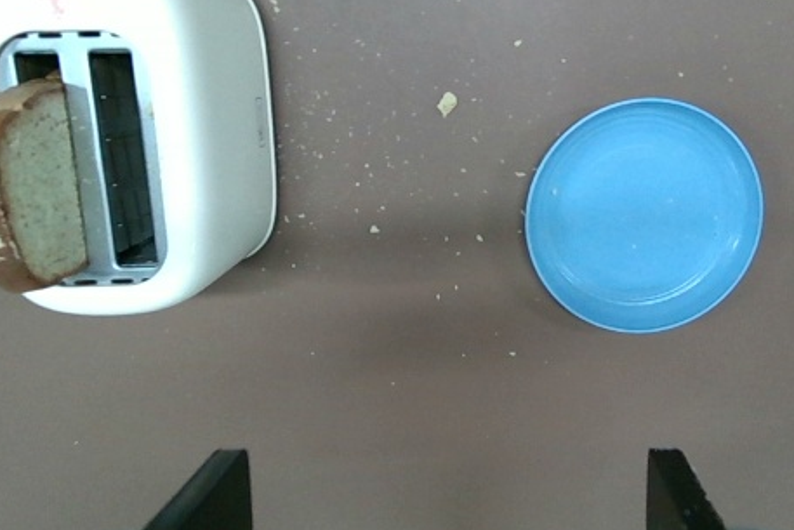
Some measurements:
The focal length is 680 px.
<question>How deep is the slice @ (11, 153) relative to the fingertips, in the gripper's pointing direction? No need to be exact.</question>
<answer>Approximately 18 centimeters.</answer>
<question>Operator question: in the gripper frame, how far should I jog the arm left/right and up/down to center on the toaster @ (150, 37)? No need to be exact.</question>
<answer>Left 19 centimeters, up 14 centimeters.</answer>
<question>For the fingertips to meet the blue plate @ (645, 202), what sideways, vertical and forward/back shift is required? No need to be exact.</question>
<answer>Right 14 centimeters, up 3 centimeters, forward 42 centimeters.</answer>
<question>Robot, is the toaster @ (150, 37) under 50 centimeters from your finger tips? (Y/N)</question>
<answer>Y.</answer>
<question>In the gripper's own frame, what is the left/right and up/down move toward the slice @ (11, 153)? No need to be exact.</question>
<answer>Left 23 centimeters, up 7 centimeters.</answer>
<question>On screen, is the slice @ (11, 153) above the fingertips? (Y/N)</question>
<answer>Y.</answer>
